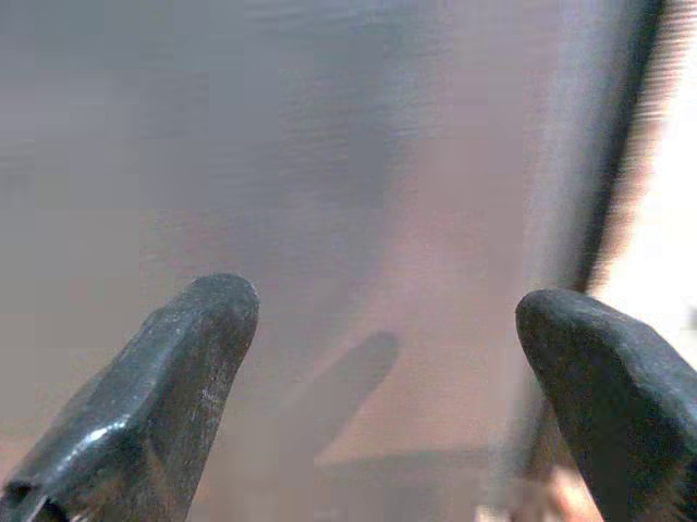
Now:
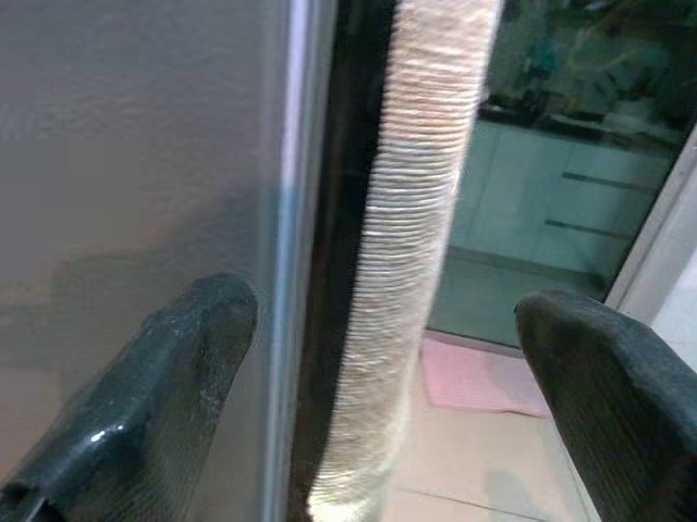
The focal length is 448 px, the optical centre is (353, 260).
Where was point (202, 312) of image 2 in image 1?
on the gripper
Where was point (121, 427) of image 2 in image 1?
on the gripper
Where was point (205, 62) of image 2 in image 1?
out of view
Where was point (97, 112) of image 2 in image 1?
out of view
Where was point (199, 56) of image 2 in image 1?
out of view
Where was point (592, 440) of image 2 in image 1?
on the gripper
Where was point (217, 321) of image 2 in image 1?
on the gripper
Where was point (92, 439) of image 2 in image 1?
on the gripper
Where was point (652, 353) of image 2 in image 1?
on the gripper
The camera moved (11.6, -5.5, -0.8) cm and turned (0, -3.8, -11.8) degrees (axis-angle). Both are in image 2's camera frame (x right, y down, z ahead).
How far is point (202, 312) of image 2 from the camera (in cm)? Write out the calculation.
Same point in image 1: it moves with the camera, so can't triangulate
Depth ≈ 7.7 cm
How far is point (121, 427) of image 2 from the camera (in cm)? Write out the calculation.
Same point in image 1: it moves with the camera, so can't triangulate
Depth ≈ 5.6 cm
